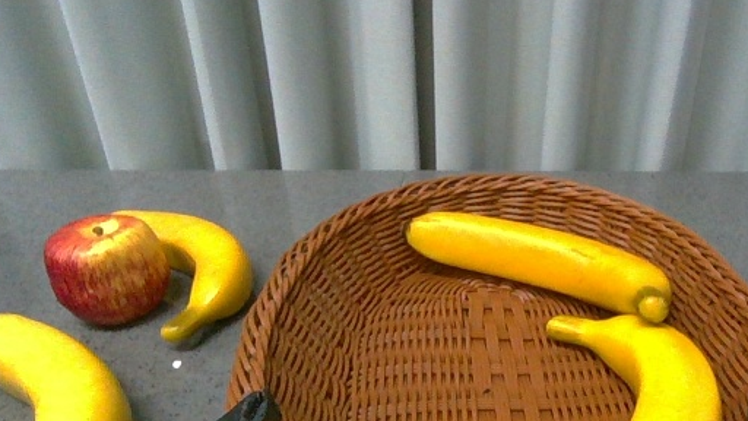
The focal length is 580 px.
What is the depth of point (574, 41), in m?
0.59
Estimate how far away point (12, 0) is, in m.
0.58
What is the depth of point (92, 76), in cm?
59.2
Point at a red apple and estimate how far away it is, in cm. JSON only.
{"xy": [105, 259], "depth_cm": 36.4}
